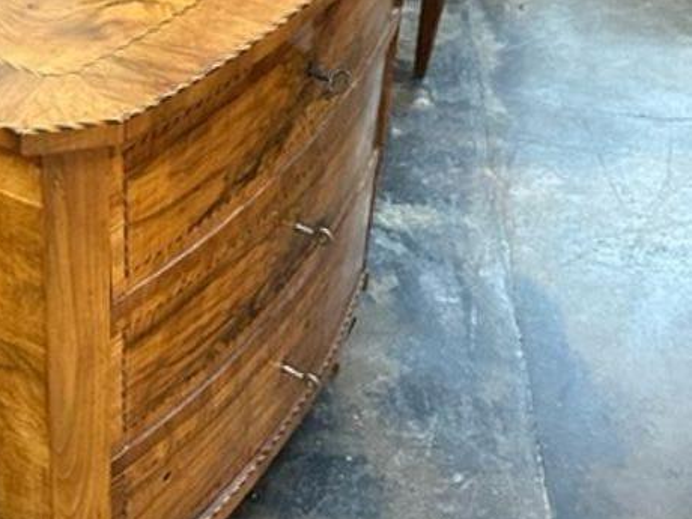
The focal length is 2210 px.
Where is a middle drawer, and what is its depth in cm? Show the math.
Location: (244, 261)
Opposite edges: (124, 406), (390, 35)
Size in pixels = √((390 − 124)² + (406 − 35)²) = 457 px
Actual size ≈ 56.0 cm
Distance from the camera = focal length × actual size ÷ size in pixels = 2210 × 56.0 ÷ 457 = 270.8 cm
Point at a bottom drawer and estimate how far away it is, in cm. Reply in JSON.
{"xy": [238, 405], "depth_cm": 285.5}
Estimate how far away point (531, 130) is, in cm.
404.6
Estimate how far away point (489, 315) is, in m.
3.586
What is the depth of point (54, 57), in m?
2.407
